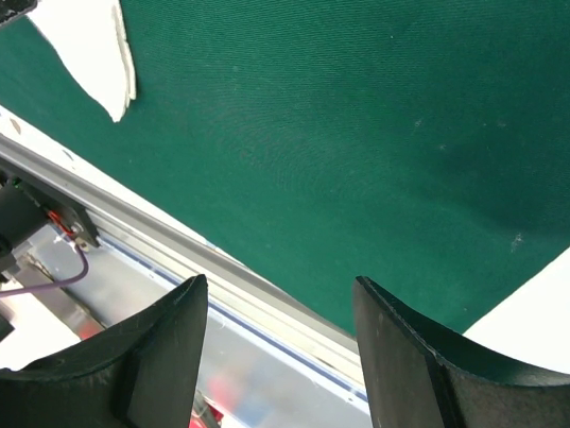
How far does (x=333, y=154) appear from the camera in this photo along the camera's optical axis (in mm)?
178

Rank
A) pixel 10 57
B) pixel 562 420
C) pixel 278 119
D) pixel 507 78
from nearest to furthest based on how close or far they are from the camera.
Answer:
pixel 562 420 < pixel 507 78 < pixel 278 119 < pixel 10 57

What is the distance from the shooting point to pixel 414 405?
7.9 cm

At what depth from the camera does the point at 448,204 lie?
0.160 metres

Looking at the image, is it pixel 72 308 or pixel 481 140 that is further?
pixel 72 308

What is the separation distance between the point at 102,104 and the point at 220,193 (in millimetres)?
85

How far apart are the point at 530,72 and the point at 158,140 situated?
20.1 cm

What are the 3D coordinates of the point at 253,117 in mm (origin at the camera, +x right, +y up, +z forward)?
(-15, 44, 193)

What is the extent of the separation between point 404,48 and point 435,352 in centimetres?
9.4

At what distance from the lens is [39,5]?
0.228m

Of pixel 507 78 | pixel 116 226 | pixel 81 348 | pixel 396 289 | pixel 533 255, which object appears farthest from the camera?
pixel 116 226

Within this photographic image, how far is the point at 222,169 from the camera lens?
235 millimetres

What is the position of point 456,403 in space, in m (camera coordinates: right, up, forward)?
(0.025, -0.028, 0.059)

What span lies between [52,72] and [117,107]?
3.09 inches

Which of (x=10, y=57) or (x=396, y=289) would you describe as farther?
(x=10, y=57)

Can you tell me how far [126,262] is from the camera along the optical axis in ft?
1.578

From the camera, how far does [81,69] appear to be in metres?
0.245

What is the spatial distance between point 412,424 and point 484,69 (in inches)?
3.86

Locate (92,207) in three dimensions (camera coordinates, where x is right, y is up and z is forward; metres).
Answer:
(-0.197, 0.006, 0.426)

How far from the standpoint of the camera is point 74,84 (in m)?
0.271

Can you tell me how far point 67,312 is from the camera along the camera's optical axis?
2.817 ft

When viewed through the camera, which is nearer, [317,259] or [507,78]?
[507,78]

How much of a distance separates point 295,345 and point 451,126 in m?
0.263
